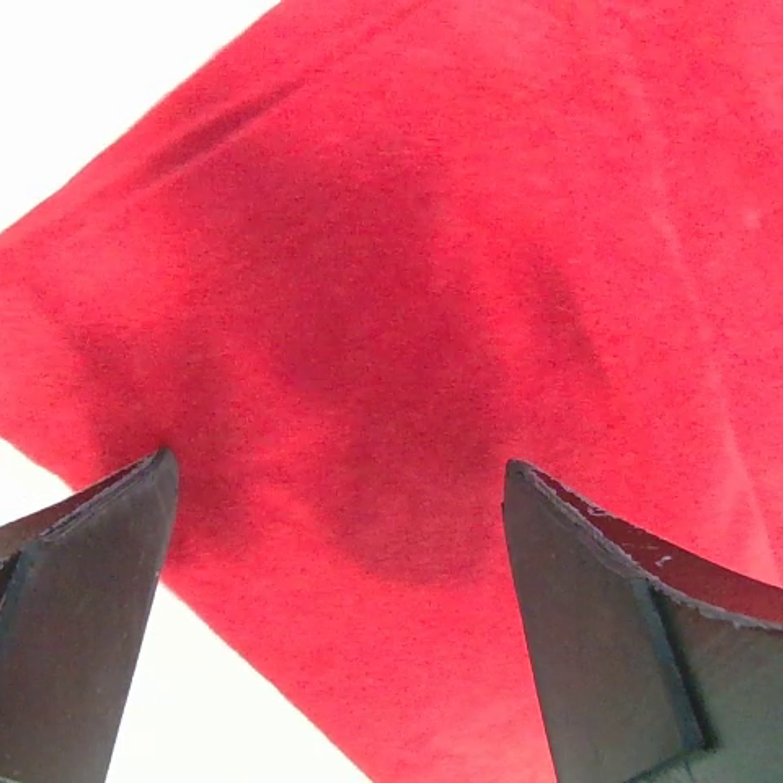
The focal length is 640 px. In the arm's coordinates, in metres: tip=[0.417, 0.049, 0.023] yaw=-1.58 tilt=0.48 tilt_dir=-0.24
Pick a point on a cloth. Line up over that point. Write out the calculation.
Cloth: pixel (421, 243)
Spot straight below the gripper: (334, 451)
Offset right in the picture ≈ 0.020 m
Offset up in the picture ≈ 0.050 m
Picture right, in the arm's axes = (cos(yaw), sin(yaw)) = (cos(-1.58), sin(-1.58)) = (-0.009, -1.000)
Picture up, in the arm's axes = (-sin(yaw), cos(yaw)) = (1.000, -0.009)
Move = offset right × picture right + offset up × picture up = 0.020 × (-0.009, -1.000) + 0.050 × (1.000, -0.009) = (0.050, -0.020) m
Target = tip + move = (0.417, 0.049) + (0.050, -0.020) = (0.467, 0.029) m
Length of the move = √(0.050² + (-0.020)²) = 0.054 m
Lined up already (within 0.02 m)? 0.054 ≥ 0.02, so no
